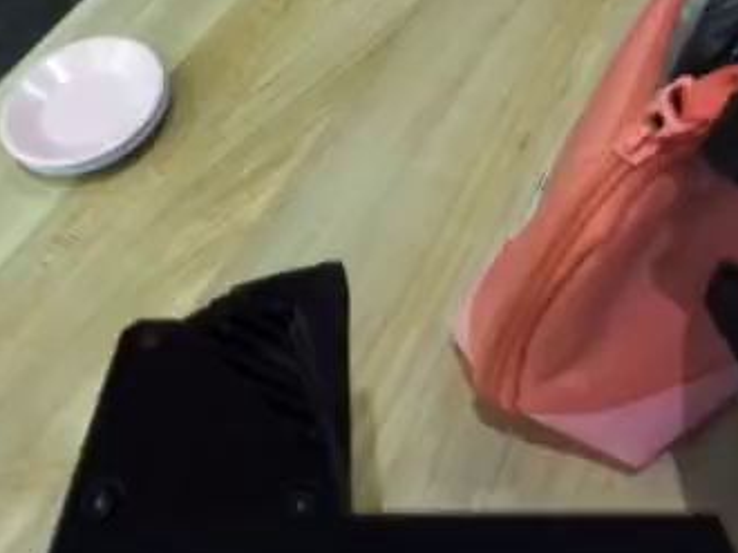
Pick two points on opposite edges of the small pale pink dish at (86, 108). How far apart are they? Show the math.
Actual span ≈ 7.9 cm
Opposite edges: (4, 147), (162, 68)
Span in the image = sqrt((162 - 4)^2 + (147 - 68)^2) = 177 px
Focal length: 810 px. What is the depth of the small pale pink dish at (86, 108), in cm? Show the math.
Depth = focal length * actual span / span in the image = 810 * 7.9 / 177 = 36.2 cm
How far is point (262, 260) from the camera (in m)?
0.325
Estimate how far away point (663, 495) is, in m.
0.248
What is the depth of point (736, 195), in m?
0.215
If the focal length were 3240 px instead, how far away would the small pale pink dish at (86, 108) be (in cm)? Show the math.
Depth = focal length * actual span / span in the image = 3240 * 7.9 / 177 = 144.6 cm
